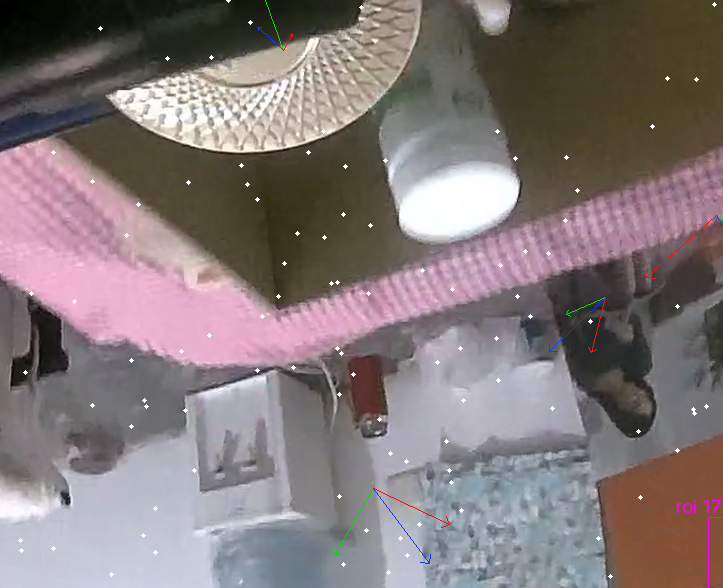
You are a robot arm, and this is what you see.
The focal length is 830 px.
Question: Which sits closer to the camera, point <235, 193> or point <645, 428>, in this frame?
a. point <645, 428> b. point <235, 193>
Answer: b

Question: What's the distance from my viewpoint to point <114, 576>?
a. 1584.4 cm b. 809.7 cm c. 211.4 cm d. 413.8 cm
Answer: c

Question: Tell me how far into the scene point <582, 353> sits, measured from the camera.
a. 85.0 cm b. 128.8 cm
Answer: b

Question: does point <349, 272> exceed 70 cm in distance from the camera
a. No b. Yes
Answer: a

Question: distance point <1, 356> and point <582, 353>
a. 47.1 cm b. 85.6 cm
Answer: b

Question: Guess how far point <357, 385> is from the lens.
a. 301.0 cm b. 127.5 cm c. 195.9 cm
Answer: c

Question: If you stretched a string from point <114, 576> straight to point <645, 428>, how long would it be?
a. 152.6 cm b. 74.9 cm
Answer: a

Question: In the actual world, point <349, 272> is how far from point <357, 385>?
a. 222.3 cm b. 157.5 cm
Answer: b

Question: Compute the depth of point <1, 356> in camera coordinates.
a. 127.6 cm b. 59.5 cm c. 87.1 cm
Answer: c

